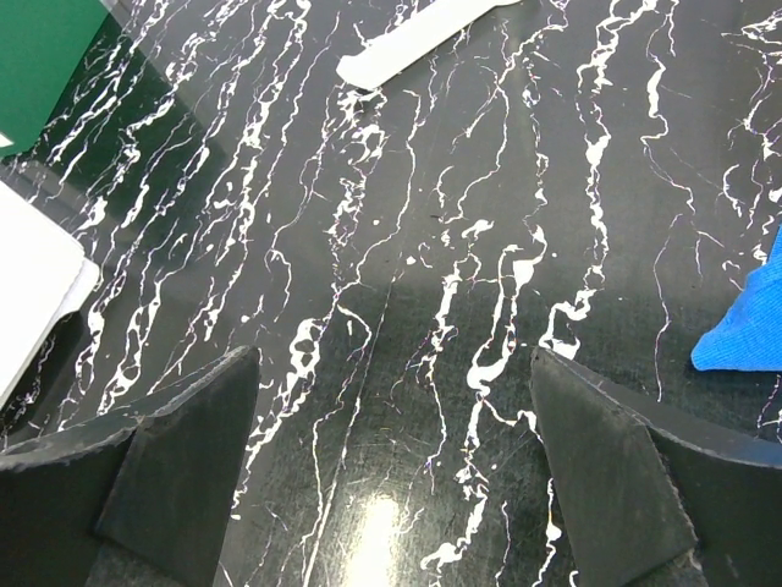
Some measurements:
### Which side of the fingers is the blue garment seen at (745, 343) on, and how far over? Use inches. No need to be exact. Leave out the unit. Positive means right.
+7

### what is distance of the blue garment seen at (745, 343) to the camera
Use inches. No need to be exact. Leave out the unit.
9

